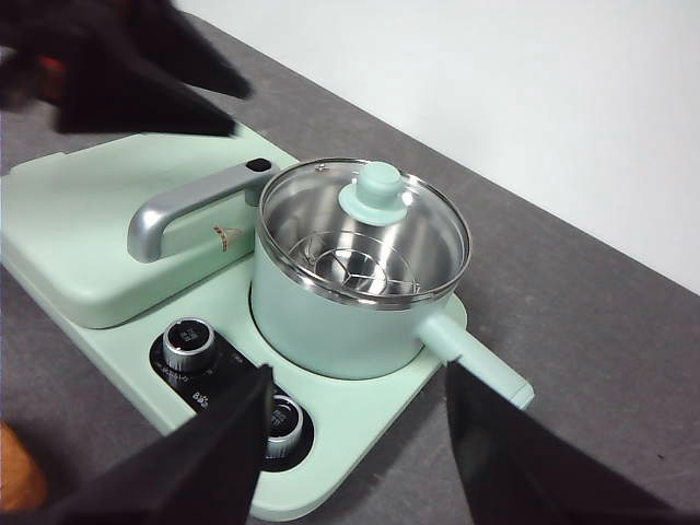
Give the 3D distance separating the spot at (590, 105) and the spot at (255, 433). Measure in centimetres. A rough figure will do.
65
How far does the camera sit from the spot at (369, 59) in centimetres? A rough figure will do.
78
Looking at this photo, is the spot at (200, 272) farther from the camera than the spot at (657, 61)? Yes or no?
No.
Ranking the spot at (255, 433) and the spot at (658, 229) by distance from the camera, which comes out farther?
spot at (658, 229)
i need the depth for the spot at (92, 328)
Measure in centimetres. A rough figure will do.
34
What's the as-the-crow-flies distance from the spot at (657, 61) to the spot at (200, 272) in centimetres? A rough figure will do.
55
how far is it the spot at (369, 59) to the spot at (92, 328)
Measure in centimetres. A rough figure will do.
61
